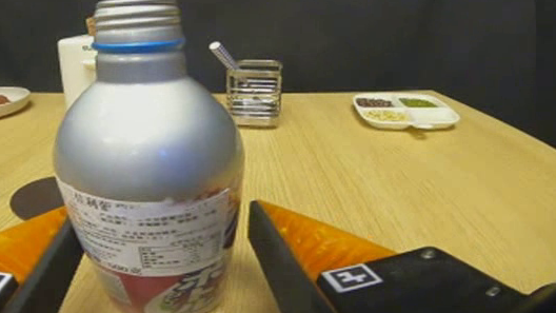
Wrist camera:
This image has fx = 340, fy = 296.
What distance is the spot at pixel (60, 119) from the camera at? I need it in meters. 0.487
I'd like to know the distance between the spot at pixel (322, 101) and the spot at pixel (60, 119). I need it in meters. 0.457
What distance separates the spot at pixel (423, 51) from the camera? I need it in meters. 0.810
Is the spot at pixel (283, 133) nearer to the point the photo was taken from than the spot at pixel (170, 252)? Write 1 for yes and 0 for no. 0
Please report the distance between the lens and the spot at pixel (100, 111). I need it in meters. 0.100
